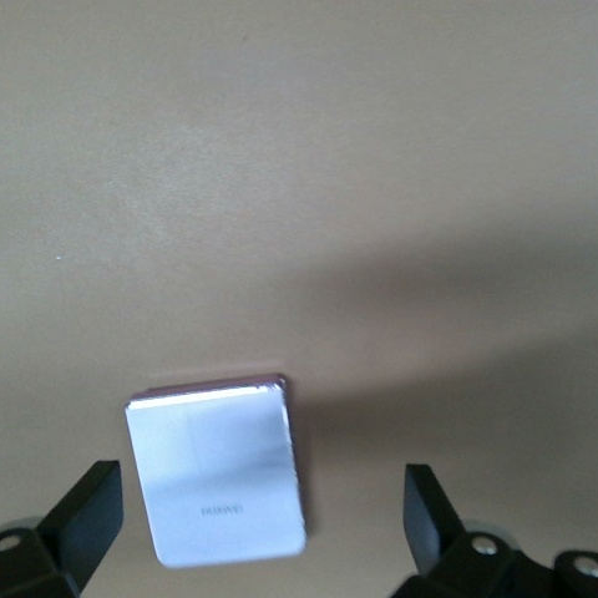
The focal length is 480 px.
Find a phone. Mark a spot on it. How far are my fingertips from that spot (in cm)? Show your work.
Where the fingertips would meet: at (267, 476), depth ~ 16.4 cm
Phone: at (212, 442), depth ~ 22.2 cm
Ahead = object depth - fingertip depth = 22.2 - 16.4 = 5.8 cm
Right of the fingertips ~ -2.9 cm
Down from the fingertips ~ 0.6 cm
Distance = sqrt(ahead**2 + right**2 + down**2) = sqrt(5.8**2 + (-2.9)**2 + 0.6**2) = 6.5 cm
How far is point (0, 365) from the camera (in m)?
0.241
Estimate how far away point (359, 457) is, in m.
0.234
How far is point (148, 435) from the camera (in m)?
0.222
